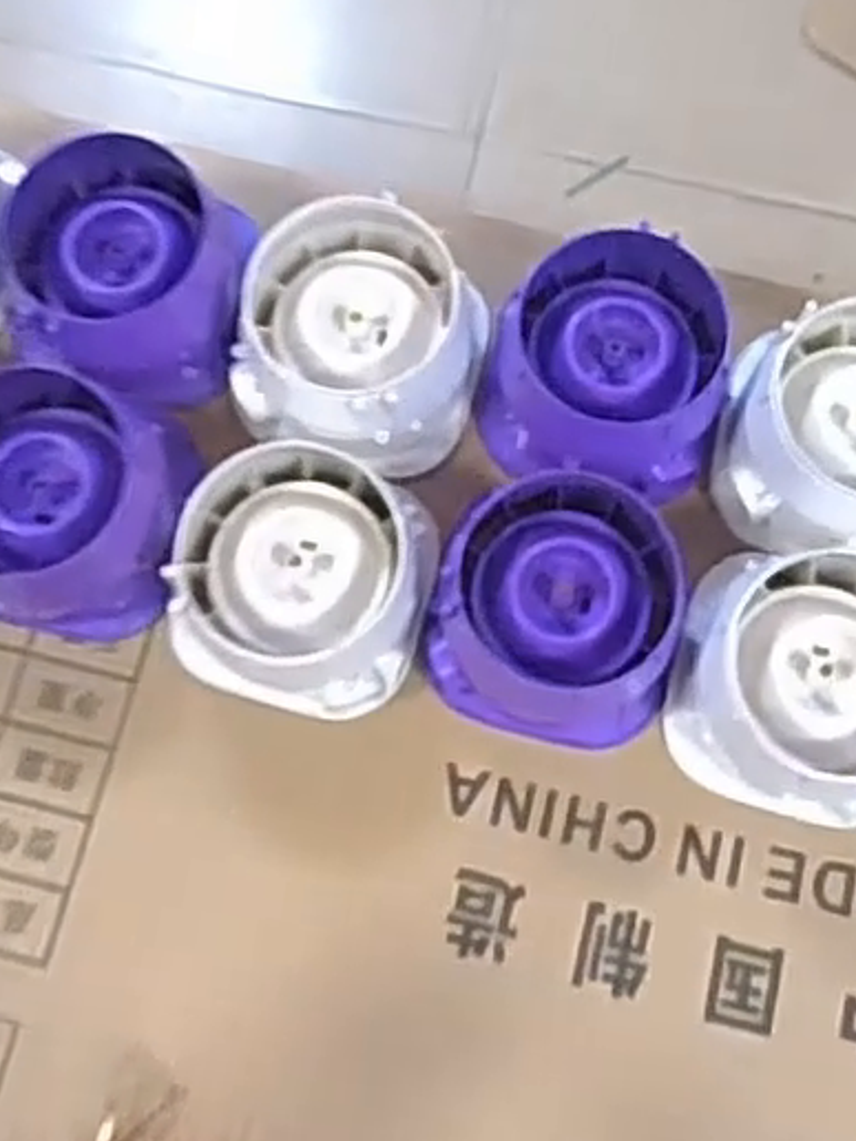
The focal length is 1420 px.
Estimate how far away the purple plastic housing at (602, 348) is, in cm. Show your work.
Edge pixels: (648, 229), (650, 500)
True size ≈ 15.4 cm
Size in pixels = √((650 − 648)² + (500 − 229)²) = 271 px
Depth = focal length × true size ÷ size in pixels = 1420 × 15.4 ÷ 271 = 80.7 cm
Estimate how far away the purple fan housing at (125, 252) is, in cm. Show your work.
Edge pixels: (140, 135), (140, 404)
True size ≈ 15.5 cm
Size in pixels = 404 − 135 = 269 px
Depth = focal length × true size ÷ size in pixels = 1420 × 15.5 ÷ 269 = 81.8 cm
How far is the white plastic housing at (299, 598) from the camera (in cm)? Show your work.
Edge pixels: (299, 442), (301, 717)
True size ≈ 14.8 cm
Size in pixels = √((301 − 299)² + (717 − 442)²) = 275 px
Depth = focal length × true size ÷ size in pixels = 1420 × 14.8 ÷ 275 = 76.4 cm
